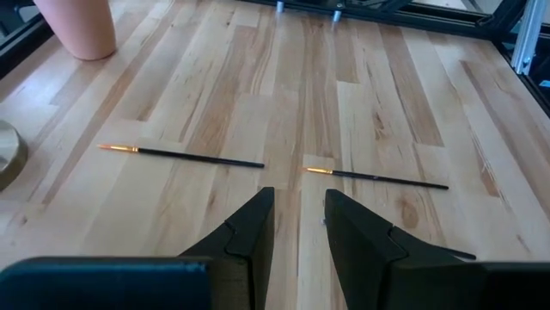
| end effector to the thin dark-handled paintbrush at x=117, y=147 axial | 18 cm |
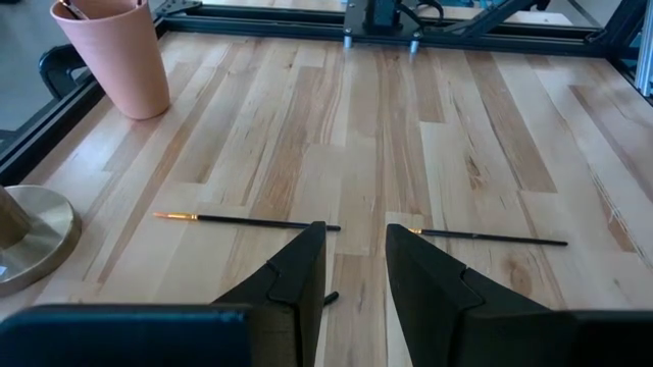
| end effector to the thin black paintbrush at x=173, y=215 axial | 18 cm |
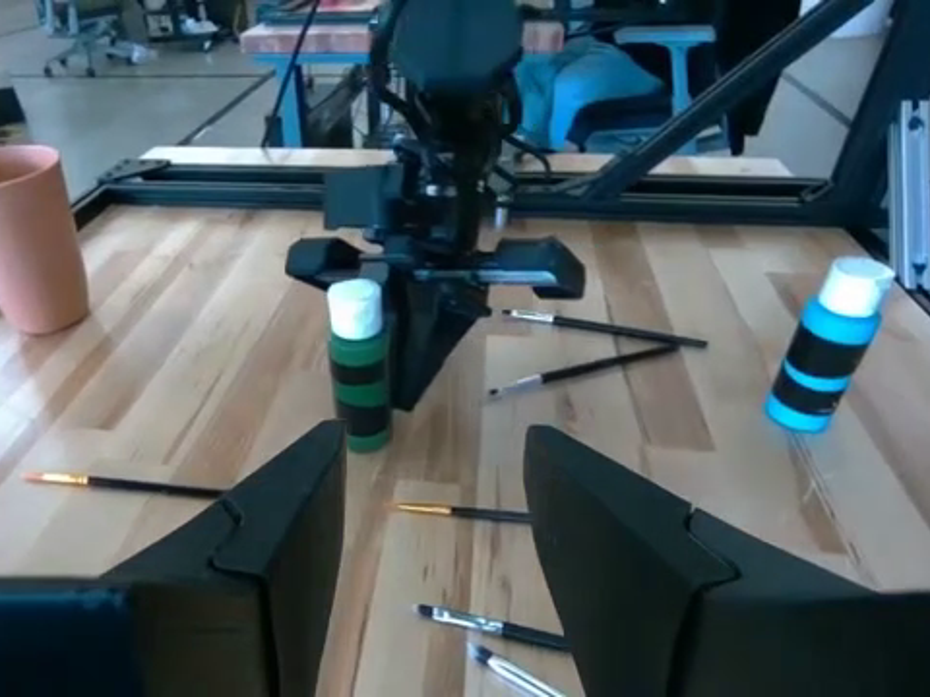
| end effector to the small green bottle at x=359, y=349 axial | 21 cm |
